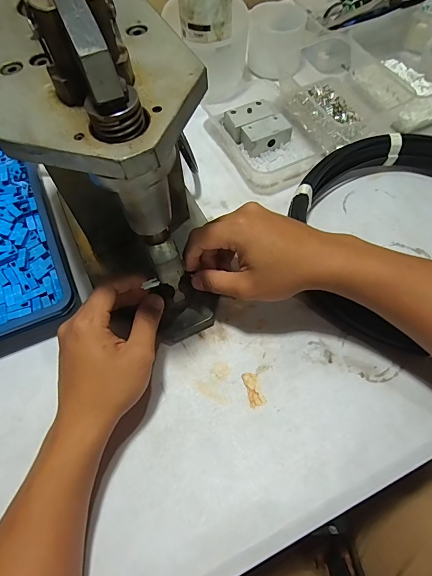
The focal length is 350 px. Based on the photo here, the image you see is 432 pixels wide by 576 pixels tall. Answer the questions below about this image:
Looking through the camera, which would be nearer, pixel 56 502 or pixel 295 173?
pixel 56 502

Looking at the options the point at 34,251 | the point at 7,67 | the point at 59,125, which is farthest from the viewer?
the point at 34,251

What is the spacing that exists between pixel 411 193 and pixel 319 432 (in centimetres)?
32.7

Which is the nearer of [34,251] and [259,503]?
[259,503]

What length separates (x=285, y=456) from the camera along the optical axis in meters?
0.31

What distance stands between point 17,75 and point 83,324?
179mm

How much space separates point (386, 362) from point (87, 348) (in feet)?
0.92

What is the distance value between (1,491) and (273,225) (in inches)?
13.04

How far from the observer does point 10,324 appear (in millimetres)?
371

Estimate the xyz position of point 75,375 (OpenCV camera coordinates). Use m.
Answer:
(-0.112, 0.070, 0.284)

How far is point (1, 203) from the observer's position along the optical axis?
43.1 centimetres

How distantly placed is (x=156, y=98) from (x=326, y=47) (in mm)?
457

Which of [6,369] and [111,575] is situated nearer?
[111,575]

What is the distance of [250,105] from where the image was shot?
0.49 m

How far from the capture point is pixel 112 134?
20.0 cm

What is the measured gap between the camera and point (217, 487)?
0.997 feet

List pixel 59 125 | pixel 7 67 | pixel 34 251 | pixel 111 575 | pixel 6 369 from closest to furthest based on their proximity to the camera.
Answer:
pixel 59 125 < pixel 7 67 < pixel 111 575 < pixel 6 369 < pixel 34 251

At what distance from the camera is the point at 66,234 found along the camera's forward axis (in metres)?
0.45

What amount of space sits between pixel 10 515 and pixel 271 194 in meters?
0.42

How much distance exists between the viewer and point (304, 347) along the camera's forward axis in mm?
365

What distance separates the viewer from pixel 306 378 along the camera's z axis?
348 millimetres

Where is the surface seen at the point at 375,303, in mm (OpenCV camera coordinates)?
(135, 13, 300)

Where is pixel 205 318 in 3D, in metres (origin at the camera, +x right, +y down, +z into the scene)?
(-0.011, 0.031, 0.371)
